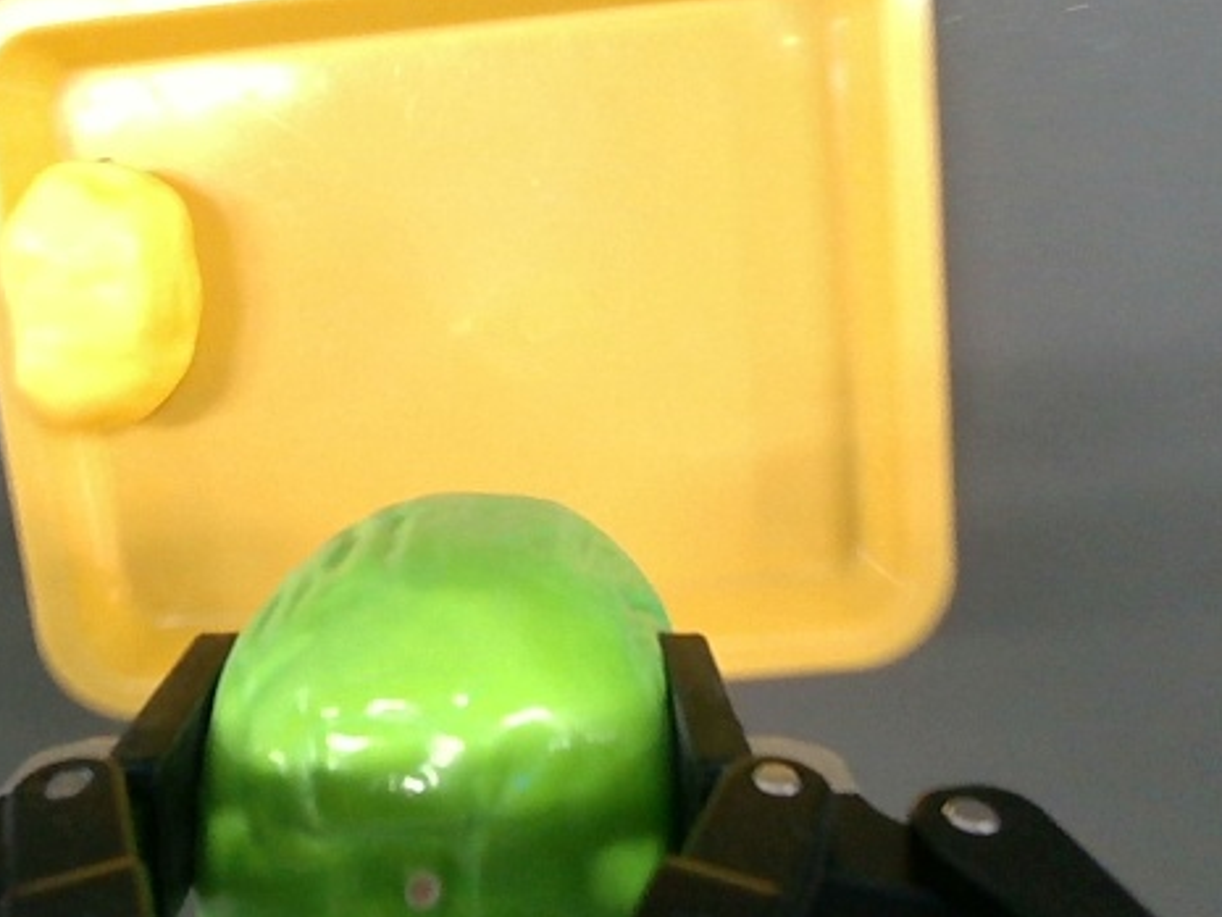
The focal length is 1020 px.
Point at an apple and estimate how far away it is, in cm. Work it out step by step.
Pixel: (440, 697)
Endpoints: (211, 727), (668, 727)
Size in pixels = 668 - 211 = 457 px
True size ≈ 5.8 cm
Depth = focal length * true size / size in pixels = 1020 * 5.8 / 457 = 12.9 cm
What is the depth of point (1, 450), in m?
0.39
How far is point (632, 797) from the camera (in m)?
0.12
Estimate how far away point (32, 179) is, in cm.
35.7
